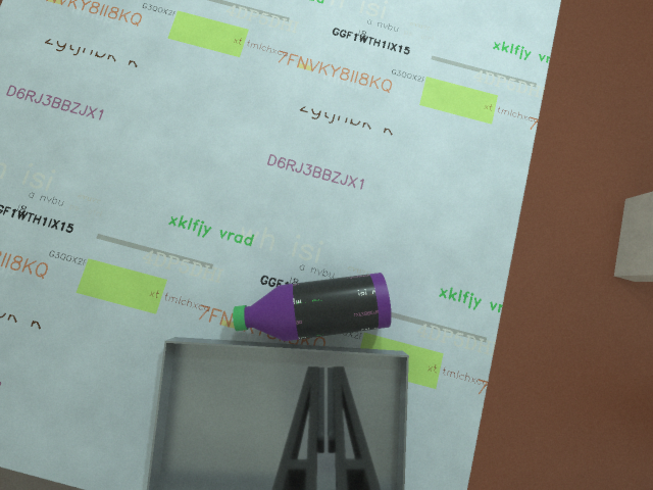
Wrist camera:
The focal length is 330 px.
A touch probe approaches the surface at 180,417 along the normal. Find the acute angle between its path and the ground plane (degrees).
90

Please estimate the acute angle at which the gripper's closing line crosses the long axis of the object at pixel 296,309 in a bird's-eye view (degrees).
7

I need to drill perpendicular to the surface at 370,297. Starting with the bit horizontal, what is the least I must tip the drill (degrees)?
79

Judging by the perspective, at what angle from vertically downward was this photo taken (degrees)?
7

